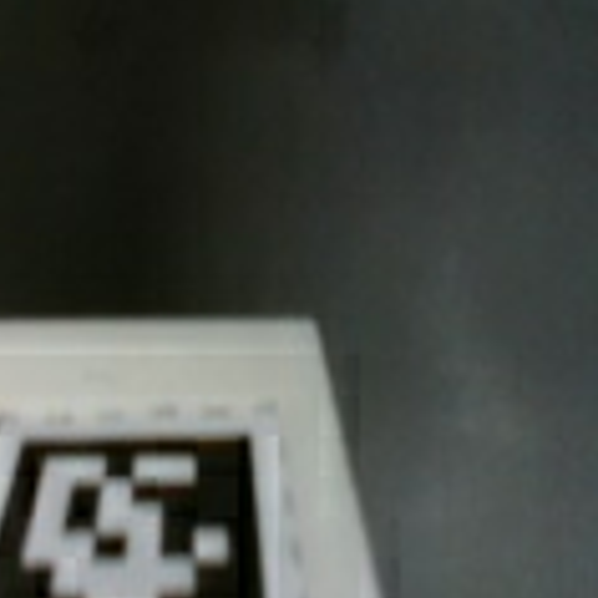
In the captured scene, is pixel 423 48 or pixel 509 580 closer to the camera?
pixel 423 48

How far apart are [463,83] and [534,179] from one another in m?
0.01

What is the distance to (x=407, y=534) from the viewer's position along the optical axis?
0.472 feet

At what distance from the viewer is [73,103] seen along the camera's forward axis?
123 mm

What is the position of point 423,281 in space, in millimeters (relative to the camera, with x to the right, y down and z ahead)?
(20, -2, 134)

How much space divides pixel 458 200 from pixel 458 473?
0.03 meters

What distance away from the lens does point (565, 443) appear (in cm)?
14.1

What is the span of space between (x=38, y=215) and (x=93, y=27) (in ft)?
0.07

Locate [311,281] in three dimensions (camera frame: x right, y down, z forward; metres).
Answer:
(0.002, -0.002, 0.133)

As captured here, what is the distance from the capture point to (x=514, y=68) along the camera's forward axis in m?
0.13

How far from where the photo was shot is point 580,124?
5.10 inches

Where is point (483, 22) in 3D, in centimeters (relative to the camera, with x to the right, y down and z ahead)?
(2.8, -2.3, 12.5)

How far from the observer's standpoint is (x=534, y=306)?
5.35 inches

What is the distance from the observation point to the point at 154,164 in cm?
12.7

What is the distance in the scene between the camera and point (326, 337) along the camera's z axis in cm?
13.5

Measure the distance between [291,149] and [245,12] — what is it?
1.4 centimetres

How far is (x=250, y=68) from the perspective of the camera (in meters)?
0.12

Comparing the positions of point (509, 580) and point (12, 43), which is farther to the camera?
point (509, 580)

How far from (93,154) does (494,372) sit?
6.9 centimetres
